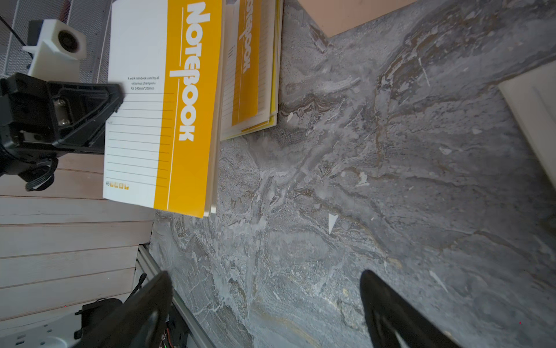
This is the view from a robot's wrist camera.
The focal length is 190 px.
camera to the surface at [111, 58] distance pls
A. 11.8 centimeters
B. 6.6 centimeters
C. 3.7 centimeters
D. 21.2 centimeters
D
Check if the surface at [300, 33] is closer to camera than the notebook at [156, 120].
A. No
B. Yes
A
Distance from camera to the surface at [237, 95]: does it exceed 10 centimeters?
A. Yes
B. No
A
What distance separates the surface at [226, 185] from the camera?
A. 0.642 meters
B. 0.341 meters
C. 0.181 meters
B
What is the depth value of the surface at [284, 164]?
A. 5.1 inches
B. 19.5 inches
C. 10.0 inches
C
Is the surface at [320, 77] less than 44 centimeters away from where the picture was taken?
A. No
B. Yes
B
